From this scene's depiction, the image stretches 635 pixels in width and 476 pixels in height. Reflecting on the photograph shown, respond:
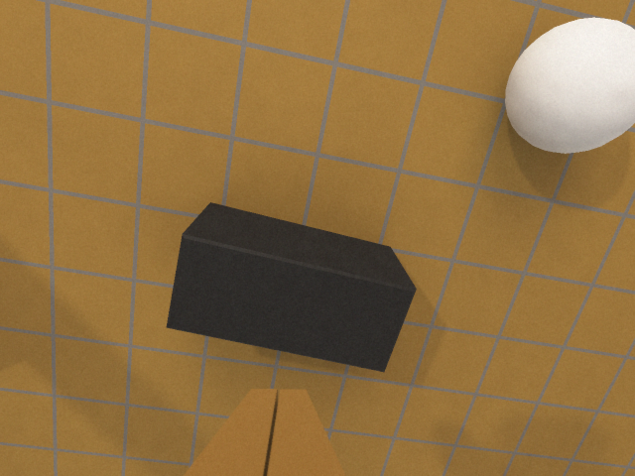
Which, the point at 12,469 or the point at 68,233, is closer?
the point at 68,233

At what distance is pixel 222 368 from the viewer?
0.979 ft

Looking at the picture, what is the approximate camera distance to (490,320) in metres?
0.294

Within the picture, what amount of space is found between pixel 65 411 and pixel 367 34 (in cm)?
34.5

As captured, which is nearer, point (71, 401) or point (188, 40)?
point (188, 40)

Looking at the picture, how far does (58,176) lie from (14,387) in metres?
0.172

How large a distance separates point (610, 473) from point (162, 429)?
15.37 inches

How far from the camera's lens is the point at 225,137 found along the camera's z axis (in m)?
0.244

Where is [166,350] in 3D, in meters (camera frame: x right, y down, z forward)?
(-0.112, 0.083, 0.291)

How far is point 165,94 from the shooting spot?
0.768ft

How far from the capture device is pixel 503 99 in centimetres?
24.3

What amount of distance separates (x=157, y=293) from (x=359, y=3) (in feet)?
0.737

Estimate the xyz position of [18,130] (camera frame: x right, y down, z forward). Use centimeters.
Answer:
(-18.0, -6.5, 23.7)

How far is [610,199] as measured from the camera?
26.7 cm

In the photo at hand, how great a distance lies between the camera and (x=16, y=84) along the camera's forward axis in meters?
0.229

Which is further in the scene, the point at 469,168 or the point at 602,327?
the point at 602,327

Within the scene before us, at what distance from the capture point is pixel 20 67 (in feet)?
0.743
